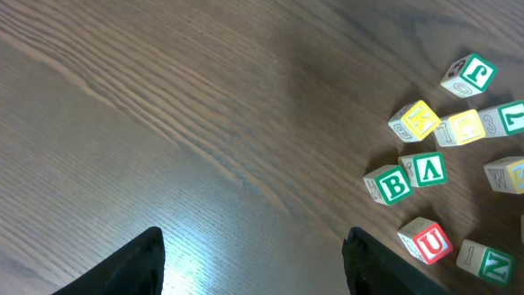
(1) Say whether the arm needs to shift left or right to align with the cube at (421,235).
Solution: right
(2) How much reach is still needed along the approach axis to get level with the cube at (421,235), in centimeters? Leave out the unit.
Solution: 14.0
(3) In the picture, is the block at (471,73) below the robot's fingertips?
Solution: no
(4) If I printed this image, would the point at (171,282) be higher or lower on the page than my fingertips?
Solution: lower
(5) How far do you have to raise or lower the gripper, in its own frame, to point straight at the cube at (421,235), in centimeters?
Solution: down by 13.1
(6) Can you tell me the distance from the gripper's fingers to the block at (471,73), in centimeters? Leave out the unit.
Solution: 31.1
